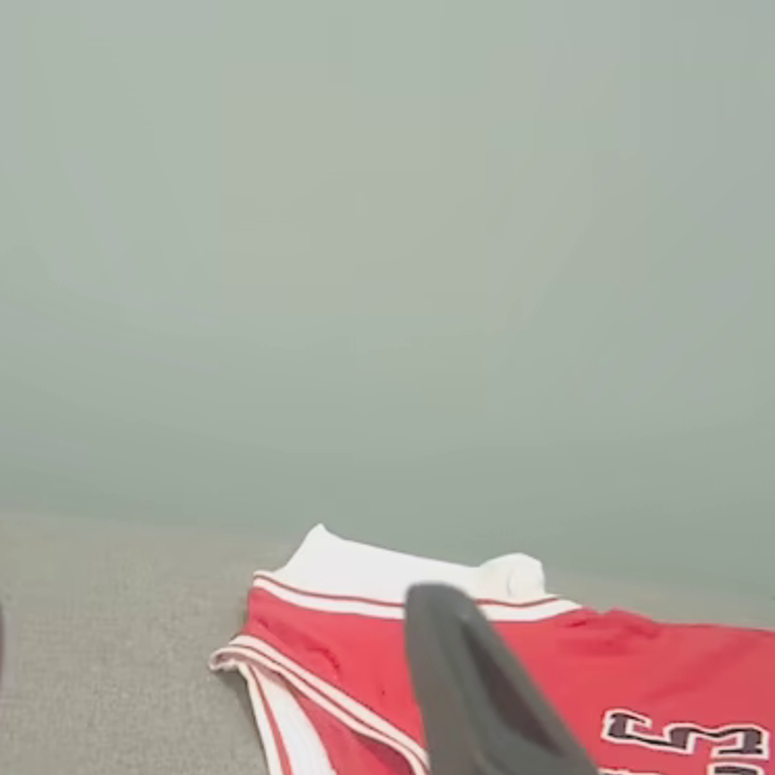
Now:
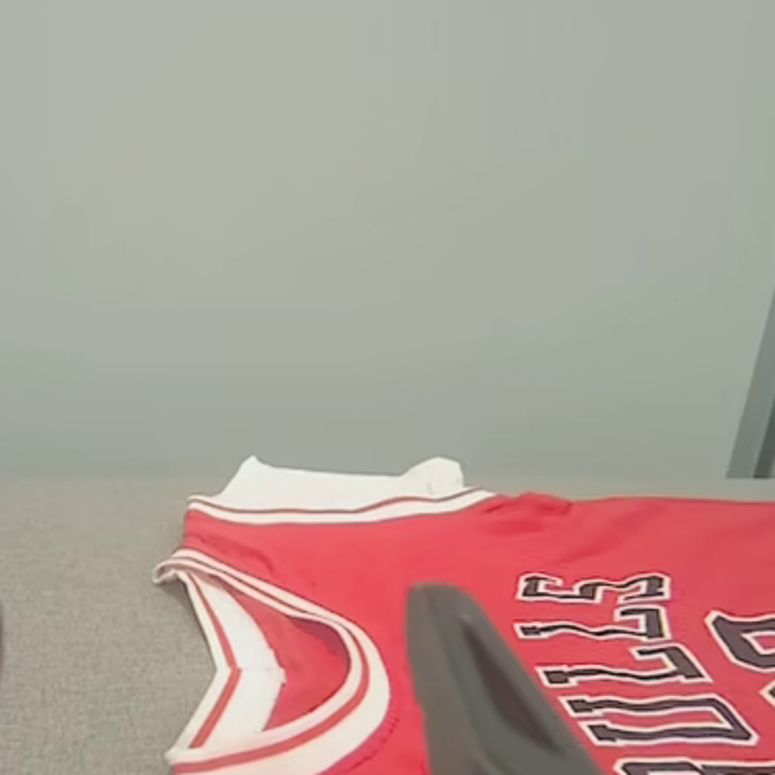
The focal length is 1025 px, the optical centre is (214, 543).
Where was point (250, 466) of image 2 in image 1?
[317, 536]
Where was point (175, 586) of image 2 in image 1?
[233, 678]
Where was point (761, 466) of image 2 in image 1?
out of view
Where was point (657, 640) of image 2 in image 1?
out of view
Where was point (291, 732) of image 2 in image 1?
out of view
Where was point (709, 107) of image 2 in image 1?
out of view
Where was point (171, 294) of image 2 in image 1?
[247, 332]
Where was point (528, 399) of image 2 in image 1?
[602, 483]
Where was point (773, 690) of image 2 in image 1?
out of view
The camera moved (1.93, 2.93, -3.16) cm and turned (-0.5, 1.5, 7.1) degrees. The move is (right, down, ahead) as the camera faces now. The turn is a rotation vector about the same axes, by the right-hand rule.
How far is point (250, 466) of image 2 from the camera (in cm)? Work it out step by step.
In image 1: (317, 536)
Lens distortion: small
With the camera's turn undone = (317, 536) rotated by (0.5, -1.5, -7.1) degrees = (288, 516)
Parallax in y = 516 - 466 = 50 px
Pixels from centre = 516 - 543 = -27 px
Depth = (focal length * move down - pixels from centre * move ahead) / parallax = (1025 * 2.93 - (-27) * (-3.16)) / 50 = (3003.25 - 85.32) / 50 = 2917.93 / 50 = 58.4 cm
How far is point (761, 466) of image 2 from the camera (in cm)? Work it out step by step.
In image 1: out of view, so can't triangulate
Depth by eye ~ 93.3 cm
